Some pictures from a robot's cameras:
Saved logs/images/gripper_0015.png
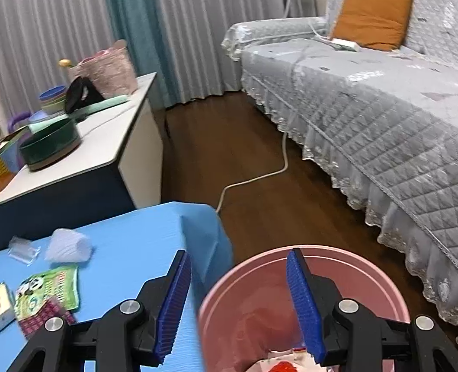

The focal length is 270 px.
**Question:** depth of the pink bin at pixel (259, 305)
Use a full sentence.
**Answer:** The scene depth at the pink bin at pixel (259, 305) is 36.6 cm.

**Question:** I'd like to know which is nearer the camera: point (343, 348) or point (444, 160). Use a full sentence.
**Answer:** For point (343, 348) versus point (444, 160), closer to the camera is point (343, 348).

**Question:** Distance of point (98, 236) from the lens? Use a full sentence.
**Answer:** The camera is separated from point (98, 236) by 39.1 cm.

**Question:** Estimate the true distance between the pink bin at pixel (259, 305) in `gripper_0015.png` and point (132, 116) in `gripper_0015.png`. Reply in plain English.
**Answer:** Straight-line distance, the pink bin at pixel (259, 305) in `gripper_0015.png` to point (132, 116) in `gripper_0015.png`: 48.7 cm.

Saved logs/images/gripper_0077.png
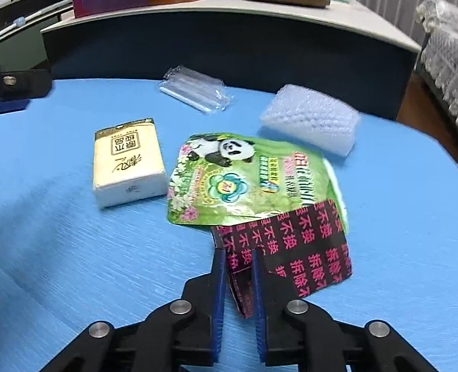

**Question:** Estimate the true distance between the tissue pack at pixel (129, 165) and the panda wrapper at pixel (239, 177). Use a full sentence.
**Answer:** A string stretched from the tissue pack at pixel (129, 165) to the panda wrapper at pixel (239, 177) would measure 7.7 cm.

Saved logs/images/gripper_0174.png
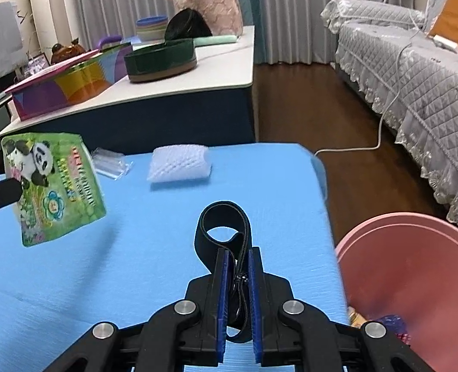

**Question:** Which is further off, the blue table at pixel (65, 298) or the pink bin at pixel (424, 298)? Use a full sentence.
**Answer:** Between the blue table at pixel (65, 298) and the pink bin at pixel (424, 298), the greater distance from the camera belongs to the pink bin.

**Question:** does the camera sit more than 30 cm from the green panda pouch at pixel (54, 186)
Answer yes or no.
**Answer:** No.

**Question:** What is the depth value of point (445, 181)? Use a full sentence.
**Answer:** Looking through the camera, point (445, 181) is about 52.7 cm away.

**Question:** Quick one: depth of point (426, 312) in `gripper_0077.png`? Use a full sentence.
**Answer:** The distance from the camera to point (426, 312) in `gripper_0077.png` is 12.0 cm.

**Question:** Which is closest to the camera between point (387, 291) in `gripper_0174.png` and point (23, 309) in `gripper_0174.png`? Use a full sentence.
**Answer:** Out of point (387, 291) in `gripper_0174.png` and point (23, 309) in `gripper_0174.png`, closest to the camera is point (23, 309) in `gripper_0174.png`.

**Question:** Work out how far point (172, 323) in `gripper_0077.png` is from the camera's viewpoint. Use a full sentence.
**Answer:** Point (172, 323) in `gripper_0077.png` lies at roughly 6.9 cm from the camera.

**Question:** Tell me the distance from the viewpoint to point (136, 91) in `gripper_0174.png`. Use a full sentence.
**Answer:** Point (136, 91) in `gripper_0174.png` lies at roughly 41.4 cm from the camera.

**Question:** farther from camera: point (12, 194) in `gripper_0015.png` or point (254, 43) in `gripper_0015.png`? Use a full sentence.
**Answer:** Of the two, point (12, 194) in `gripper_0015.png` and point (254, 43) in `gripper_0015.png`, the farther is point (254, 43) in `gripper_0015.png`.

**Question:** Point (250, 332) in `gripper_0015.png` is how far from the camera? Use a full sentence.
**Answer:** Point (250, 332) in `gripper_0015.png` appears at a camera distance of 37.7 cm.

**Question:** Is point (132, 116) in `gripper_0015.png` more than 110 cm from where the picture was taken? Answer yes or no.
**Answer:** No.

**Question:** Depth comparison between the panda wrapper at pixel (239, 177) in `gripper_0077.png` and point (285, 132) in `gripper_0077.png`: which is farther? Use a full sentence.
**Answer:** Comparing point (285, 132) in `gripper_0077.png` and the panda wrapper at pixel (239, 177) in `gripper_0077.png`, the more distant object is point (285, 132) in `gripper_0077.png`.

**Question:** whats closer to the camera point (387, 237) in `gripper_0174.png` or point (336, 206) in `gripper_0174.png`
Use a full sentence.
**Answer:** Comparing point (387, 237) in `gripper_0174.png` with point (336, 206) in `gripper_0174.png`, the nearer to the camera is point (387, 237) in `gripper_0174.png`.

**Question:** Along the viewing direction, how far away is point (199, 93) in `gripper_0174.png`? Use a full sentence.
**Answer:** Point (199, 93) in `gripper_0174.png` is at a depth of 37.2 cm.

